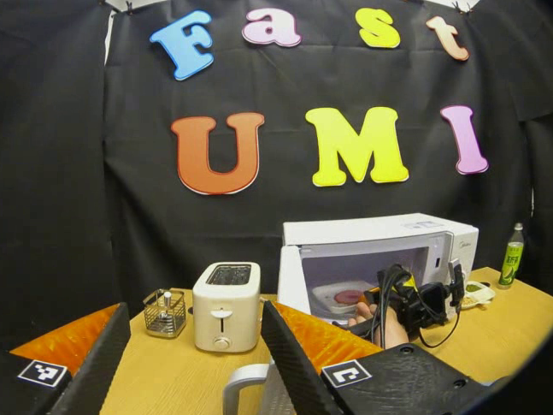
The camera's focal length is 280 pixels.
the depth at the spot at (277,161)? 0.84 meters
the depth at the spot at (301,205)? 0.85 meters
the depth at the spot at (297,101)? 0.84 meters
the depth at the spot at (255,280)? 0.49 meters
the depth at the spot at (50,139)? 0.55 meters
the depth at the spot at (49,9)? 0.42 meters
